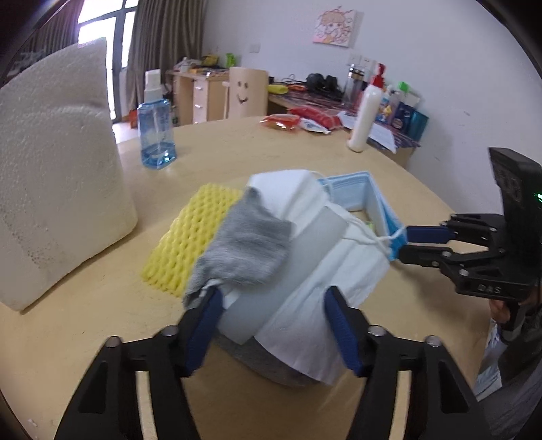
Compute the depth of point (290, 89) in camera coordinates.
33.5 in

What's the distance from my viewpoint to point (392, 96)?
27.8 in

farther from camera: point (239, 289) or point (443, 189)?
Point (443, 189)

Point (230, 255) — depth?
4.4 in

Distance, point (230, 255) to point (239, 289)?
0.8 in

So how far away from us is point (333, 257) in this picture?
4.9 in

